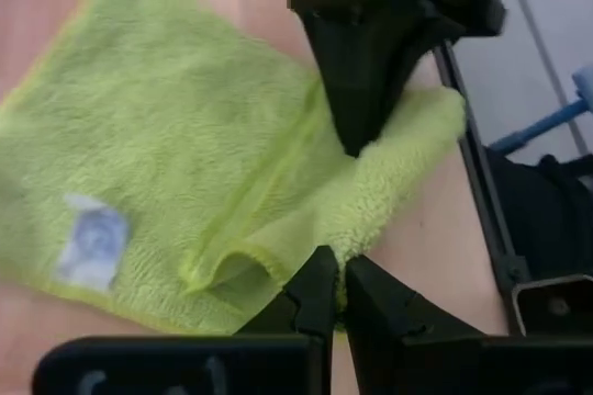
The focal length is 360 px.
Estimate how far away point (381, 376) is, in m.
0.067
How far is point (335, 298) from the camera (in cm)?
7.9
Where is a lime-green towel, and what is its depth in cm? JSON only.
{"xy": [164, 120], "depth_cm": 15.2}
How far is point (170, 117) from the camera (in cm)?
15.3
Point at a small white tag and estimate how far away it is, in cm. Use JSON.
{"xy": [90, 257], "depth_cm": 12.5}
